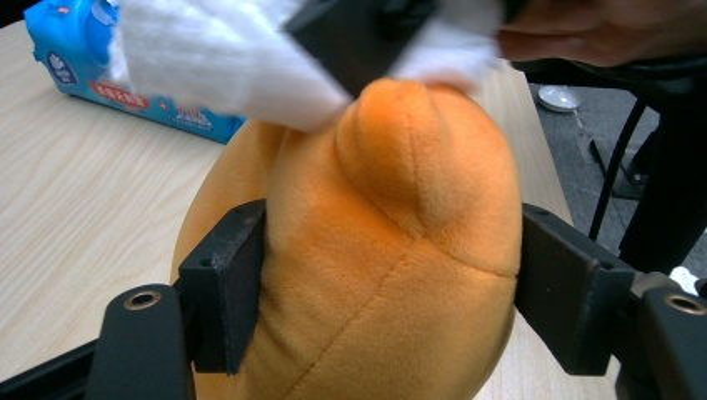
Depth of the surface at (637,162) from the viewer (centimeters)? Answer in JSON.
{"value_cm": 120.2}
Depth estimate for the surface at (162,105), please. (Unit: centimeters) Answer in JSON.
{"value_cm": 26.5}
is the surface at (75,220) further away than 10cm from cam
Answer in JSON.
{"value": true}
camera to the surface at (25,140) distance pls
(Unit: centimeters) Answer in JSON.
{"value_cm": 27.8}
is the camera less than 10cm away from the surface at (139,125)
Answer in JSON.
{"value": false}
